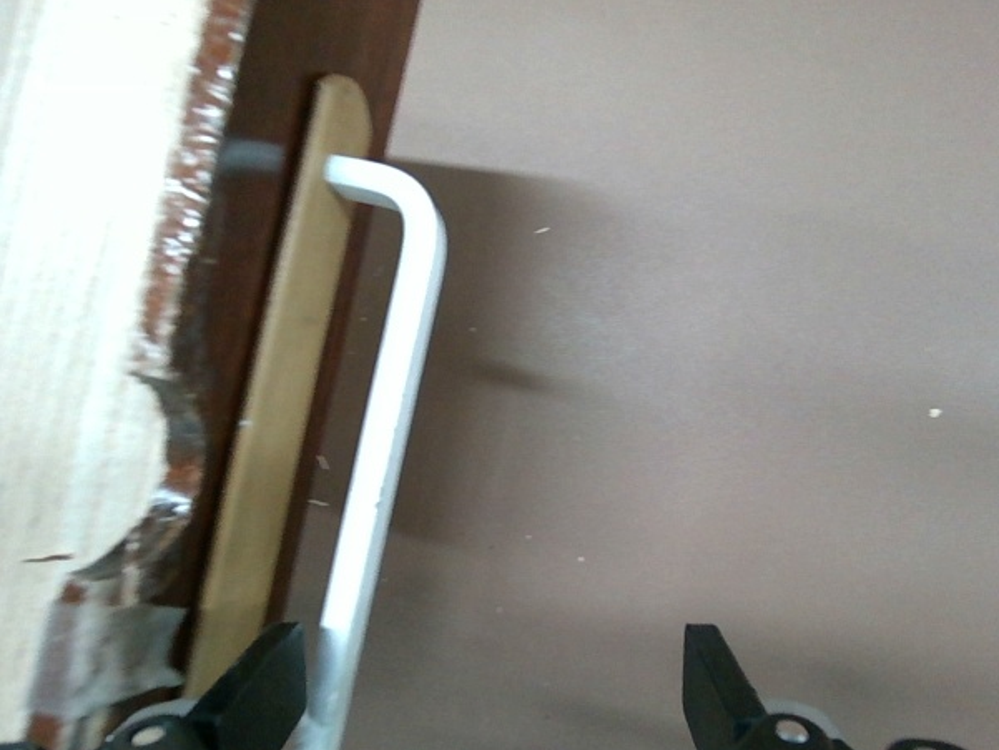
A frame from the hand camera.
(1) Euclidean distance, fingertips → the white handle?
Solution: Something like 4.8 inches.
